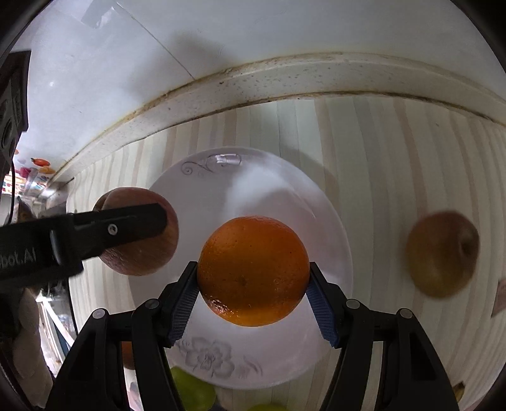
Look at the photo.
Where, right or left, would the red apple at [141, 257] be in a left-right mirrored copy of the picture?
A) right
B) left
A) right
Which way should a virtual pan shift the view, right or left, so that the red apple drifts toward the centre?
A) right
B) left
B) left
